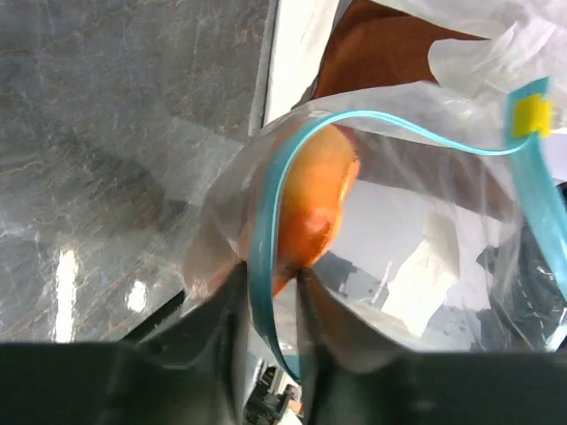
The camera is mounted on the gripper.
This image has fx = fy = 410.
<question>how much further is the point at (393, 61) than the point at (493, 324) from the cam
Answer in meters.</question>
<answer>0.415</answer>
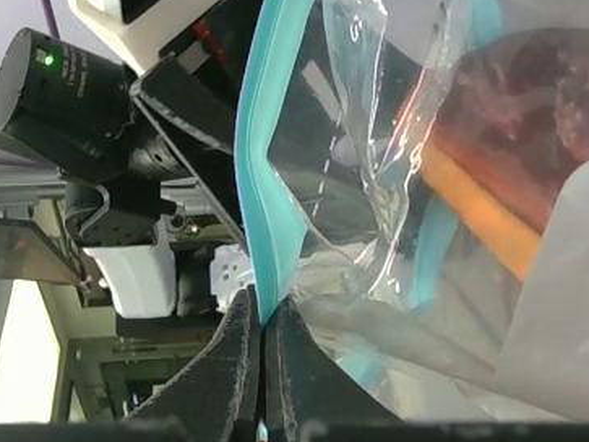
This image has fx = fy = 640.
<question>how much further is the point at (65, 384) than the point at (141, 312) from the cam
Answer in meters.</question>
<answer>3.967</answer>
